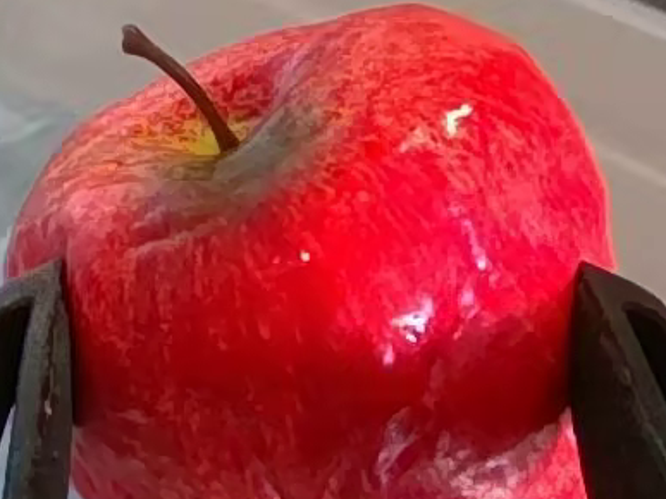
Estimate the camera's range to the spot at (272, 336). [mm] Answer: Close to 100 mm.
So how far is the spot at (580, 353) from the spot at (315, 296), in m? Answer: Straight line: 0.027 m.
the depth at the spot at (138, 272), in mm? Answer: 107 mm from the camera.
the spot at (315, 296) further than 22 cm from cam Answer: no
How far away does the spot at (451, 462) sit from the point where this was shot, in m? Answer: I'd say 0.107 m.
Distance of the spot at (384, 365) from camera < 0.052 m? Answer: no
